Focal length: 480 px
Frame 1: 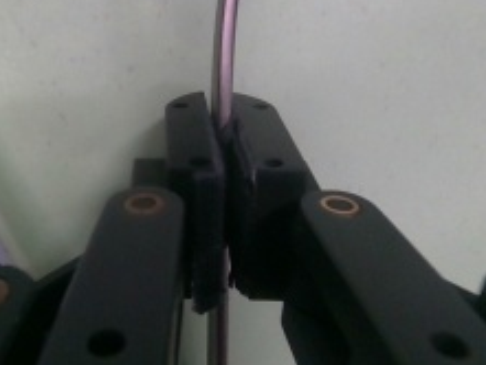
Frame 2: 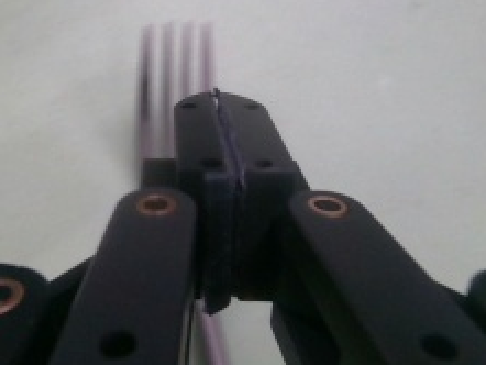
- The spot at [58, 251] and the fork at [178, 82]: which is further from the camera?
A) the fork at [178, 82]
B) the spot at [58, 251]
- A) the fork at [178, 82]
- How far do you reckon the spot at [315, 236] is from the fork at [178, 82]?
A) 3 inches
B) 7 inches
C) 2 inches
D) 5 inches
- A) 3 inches
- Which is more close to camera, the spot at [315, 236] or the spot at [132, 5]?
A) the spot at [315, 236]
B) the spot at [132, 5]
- A) the spot at [315, 236]
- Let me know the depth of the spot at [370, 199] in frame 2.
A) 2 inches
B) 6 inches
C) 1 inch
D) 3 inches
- B) 6 inches
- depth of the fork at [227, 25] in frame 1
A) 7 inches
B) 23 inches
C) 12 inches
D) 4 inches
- D) 4 inches
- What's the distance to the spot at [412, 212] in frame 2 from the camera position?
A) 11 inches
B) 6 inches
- B) 6 inches
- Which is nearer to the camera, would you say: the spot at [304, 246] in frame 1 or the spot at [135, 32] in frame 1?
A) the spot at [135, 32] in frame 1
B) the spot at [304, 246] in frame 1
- B) the spot at [304, 246] in frame 1
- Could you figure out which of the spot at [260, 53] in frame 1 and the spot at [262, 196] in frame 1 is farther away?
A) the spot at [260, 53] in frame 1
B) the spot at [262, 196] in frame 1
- A) the spot at [260, 53] in frame 1
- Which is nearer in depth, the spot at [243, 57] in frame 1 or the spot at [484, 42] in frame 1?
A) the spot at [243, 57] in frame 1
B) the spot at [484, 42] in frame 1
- A) the spot at [243, 57] in frame 1
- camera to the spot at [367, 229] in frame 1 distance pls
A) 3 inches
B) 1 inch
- A) 3 inches
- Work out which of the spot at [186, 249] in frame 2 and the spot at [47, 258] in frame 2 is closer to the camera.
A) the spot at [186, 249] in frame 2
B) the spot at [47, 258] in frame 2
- A) the spot at [186, 249] in frame 2
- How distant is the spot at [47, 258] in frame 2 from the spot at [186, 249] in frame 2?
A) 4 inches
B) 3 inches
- B) 3 inches
